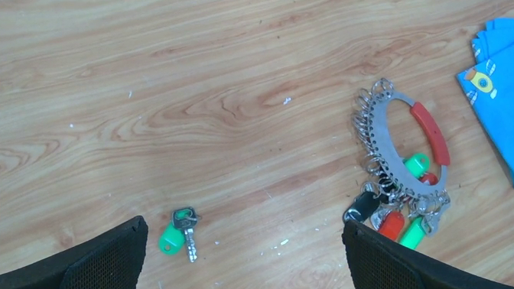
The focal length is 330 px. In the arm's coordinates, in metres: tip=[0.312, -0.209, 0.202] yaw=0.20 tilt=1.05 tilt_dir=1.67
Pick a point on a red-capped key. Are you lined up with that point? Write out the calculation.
Red-capped key: pixel (393, 222)
Where the gripper would land if lowered straight down: (215, 230)
Gap right in the image ≈ 0.194 m
Gap up in the image ≈ 0.011 m
Image right, in the arm's axes = (cos(yaw), sin(yaw)) = (cos(0.20), sin(0.20)) = (0.980, 0.199)
Image up, in the arm's axes = (-sin(yaw), cos(yaw)) = (-0.199, 0.980)
Move = gap right · image right + gap up · image up = 0.194 · (0.980, 0.199) + 0.011 · (-0.199, 0.980) = (0.188, 0.049) m
New position = tip + move = (0.312, -0.209) + (0.188, 0.049) = (0.500, -0.160) m
Length of the move = √(0.188² + 0.049²) = 0.194 m
Lined up (within 0.02 m)? 0.194 ≥ 0.02, so no
